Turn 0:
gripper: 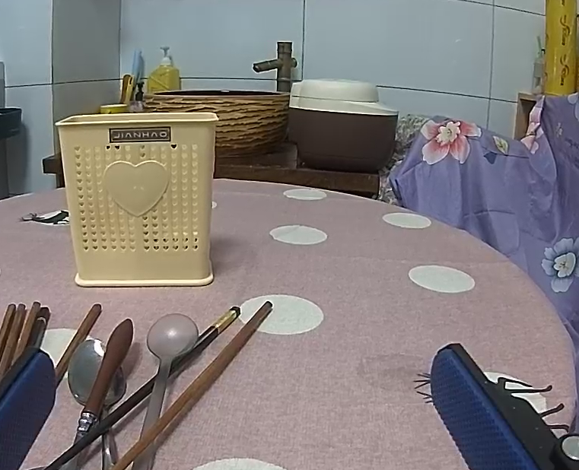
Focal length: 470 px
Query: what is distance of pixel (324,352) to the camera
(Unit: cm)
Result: I'd say 33.8 cm.
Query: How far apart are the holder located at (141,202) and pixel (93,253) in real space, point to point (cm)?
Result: Roughly 7.0 cm.
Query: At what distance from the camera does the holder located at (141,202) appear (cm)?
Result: The holder located at (141,202) sits about 39.4 cm away.
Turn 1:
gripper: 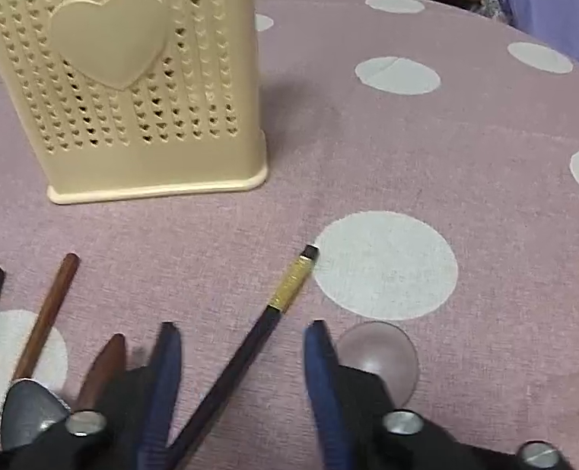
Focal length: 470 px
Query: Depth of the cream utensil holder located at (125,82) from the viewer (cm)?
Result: About 20.5 cm from the camera.
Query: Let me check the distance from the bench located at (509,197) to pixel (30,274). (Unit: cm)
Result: ~26.8 cm
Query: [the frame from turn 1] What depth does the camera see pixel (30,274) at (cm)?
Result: Close to 21.6 cm.
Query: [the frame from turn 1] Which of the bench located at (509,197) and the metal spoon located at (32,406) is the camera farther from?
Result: The bench.
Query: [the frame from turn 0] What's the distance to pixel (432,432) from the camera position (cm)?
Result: 25.6 cm from the camera.
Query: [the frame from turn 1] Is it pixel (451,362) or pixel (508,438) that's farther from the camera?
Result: Pixel (451,362) is the farther one.
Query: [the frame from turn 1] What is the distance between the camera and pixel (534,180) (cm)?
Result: 26.1 cm, roughly.
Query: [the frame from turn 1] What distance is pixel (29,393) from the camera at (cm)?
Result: I'd estimate 14.6 cm.
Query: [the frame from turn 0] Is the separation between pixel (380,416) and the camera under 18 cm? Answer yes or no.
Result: No
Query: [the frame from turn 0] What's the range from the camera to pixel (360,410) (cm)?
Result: Estimated at 27.8 cm.
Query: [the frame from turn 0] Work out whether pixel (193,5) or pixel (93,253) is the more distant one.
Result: Pixel (193,5) sits farther back.
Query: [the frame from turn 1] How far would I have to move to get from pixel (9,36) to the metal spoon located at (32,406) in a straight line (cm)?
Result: 16.6 cm
